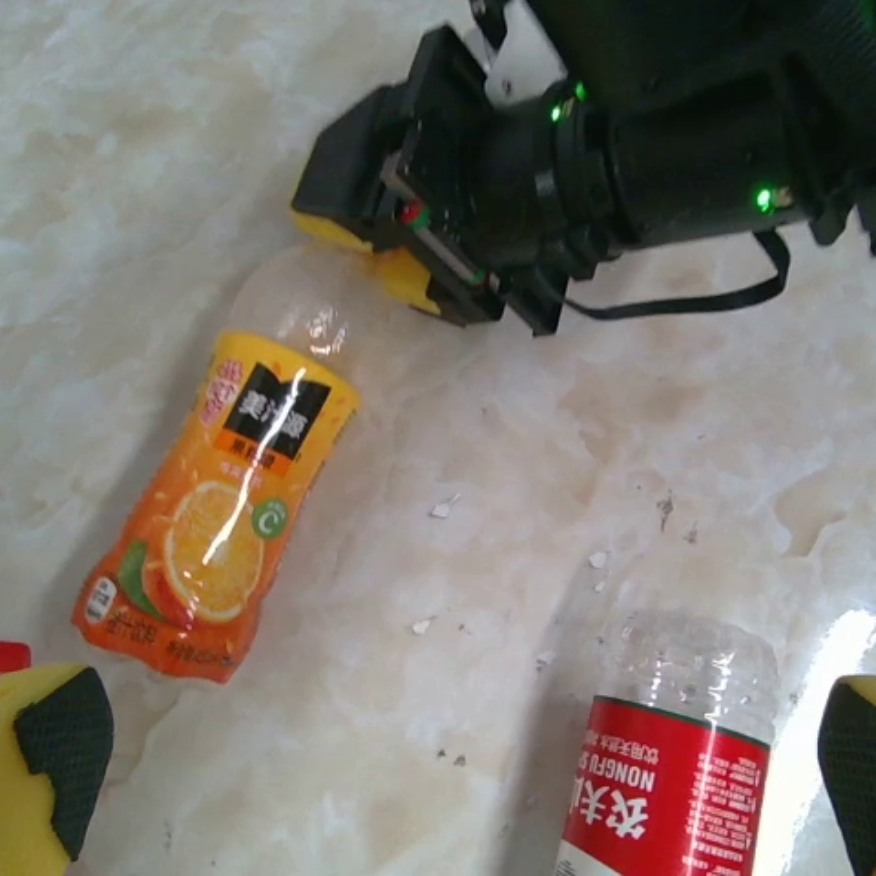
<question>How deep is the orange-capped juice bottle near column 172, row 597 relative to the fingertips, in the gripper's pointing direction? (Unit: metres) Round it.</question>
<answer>approx. 0.13 metres</answer>
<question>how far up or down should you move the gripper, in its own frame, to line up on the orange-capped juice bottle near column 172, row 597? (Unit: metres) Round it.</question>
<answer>down: 0.09 metres</answer>
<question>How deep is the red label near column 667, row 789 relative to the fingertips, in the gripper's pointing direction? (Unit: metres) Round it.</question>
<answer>approx. 0.09 metres</answer>
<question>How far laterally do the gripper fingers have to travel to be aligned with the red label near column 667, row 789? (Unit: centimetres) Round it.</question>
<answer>right: 6 centimetres</answer>
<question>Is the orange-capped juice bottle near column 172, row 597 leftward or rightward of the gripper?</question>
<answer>left</answer>
